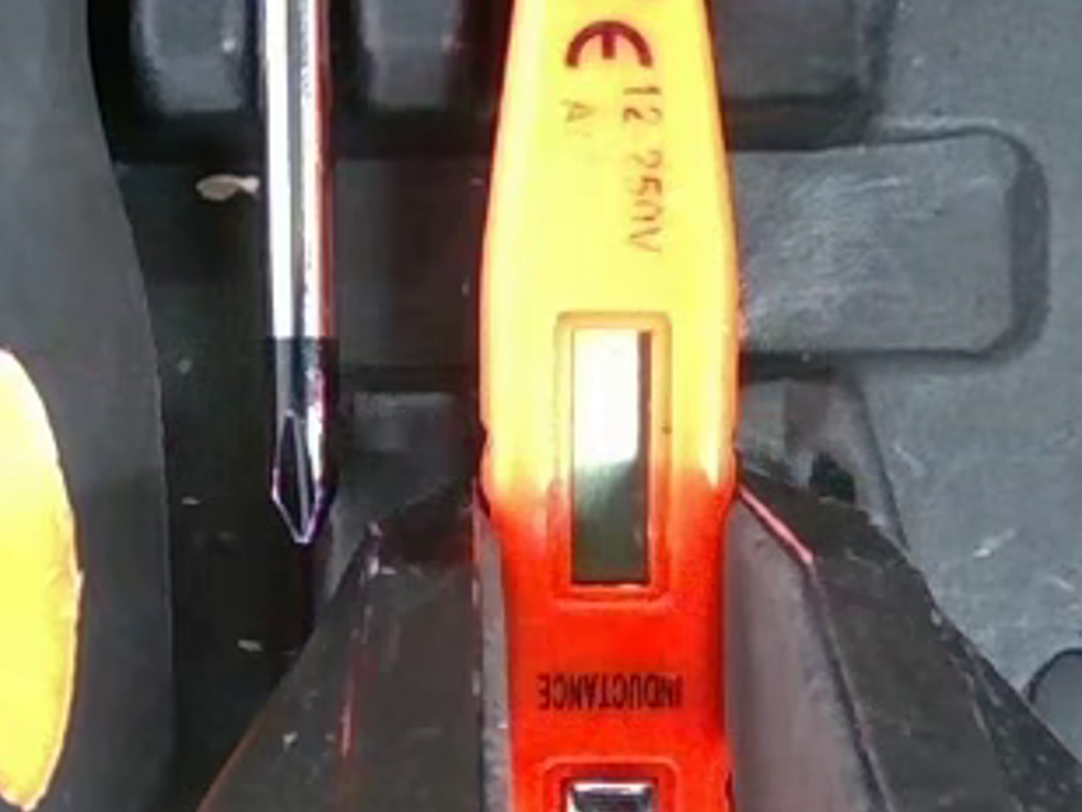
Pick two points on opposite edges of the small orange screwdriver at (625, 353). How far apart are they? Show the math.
True span ≈ 1.7 cm
Edges: (484, 353), (737, 353)
Span in pixels = 737 - 484 = 253 px
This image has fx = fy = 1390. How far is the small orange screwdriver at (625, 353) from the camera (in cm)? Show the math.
Distance = focal length · true span / span in pixels = 1390 · 1.7 / 253 = 9.3 cm
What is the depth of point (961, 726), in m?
0.07
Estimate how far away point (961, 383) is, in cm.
11.6
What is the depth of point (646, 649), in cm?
9.1
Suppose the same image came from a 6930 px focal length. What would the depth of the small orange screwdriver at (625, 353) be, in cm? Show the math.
Distance = focal length · true span / span in pixels = 6930 · 1.7 / 253 = 46.6 cm
